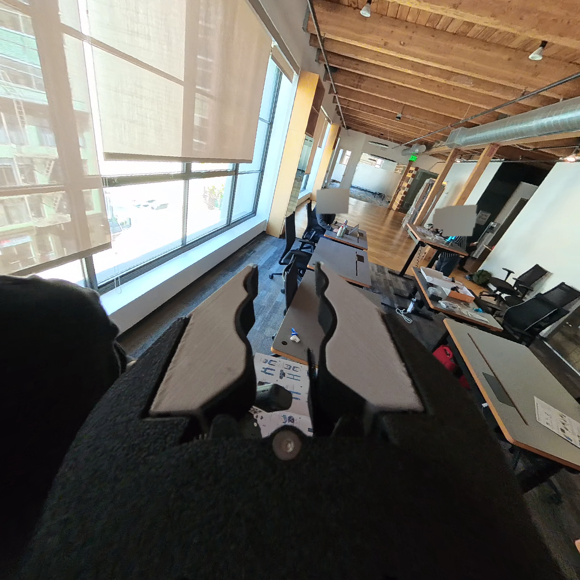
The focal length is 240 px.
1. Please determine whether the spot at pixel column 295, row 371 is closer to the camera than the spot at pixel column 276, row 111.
Yes.
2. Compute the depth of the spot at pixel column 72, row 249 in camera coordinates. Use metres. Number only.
1.49
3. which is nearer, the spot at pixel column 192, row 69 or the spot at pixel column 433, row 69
spot at pixel column 192, row 69
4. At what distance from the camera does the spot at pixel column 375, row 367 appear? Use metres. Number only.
0.07
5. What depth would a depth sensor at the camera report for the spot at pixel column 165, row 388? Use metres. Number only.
0.07
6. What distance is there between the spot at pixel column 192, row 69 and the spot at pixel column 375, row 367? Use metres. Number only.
2.63
